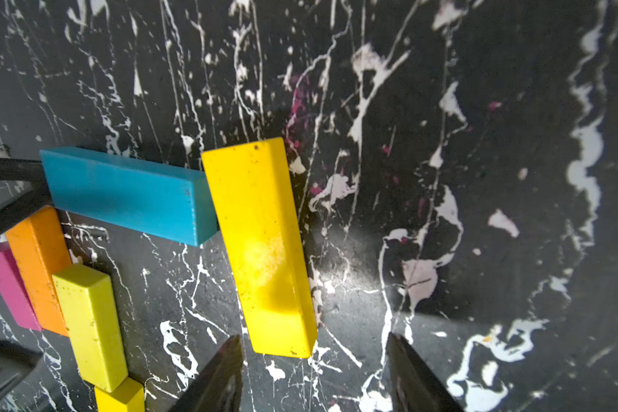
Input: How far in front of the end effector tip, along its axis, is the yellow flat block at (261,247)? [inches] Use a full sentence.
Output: To be level with the yellow flat block at (261,247), the gripper must still advance 0.7 inches.
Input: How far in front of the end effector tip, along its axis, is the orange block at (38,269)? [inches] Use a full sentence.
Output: To be level with the orange block at (38,269), the gripper must still advance 2.3 inches.
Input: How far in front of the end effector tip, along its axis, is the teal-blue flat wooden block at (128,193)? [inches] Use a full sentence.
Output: To be level with the teal-blue flat wooden block at (128,193), the gripper must still advance 1.5 inches.
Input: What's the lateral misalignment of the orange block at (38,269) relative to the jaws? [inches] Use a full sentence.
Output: The lateral offset of the orange block at (38,269) from the gripper fingertips is 7.0 inches left.
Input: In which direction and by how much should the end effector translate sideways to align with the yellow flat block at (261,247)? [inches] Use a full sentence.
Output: Laterally, the yellow flat block at (261,247) lies away from the gripper tips by 0.9 inches left.
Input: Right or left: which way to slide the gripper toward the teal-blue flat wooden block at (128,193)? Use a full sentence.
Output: To bring the tool in line with the teal-blue flat wooden block at (128,193), nudge it left.
